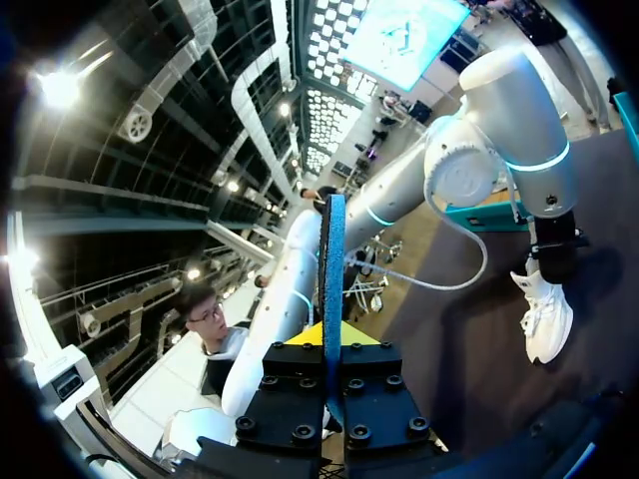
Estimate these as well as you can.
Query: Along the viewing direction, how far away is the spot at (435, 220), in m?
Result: Roughly 2.444 m
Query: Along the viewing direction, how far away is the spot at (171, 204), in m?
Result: Roughly 4.571 m
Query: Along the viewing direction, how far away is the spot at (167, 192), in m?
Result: Roughly 4.222 m
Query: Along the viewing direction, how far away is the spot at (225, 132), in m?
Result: Roughly 5.002 m
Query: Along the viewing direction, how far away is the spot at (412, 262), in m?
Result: Roughly 2.502 m
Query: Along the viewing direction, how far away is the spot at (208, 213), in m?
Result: Roughly 6.308 m
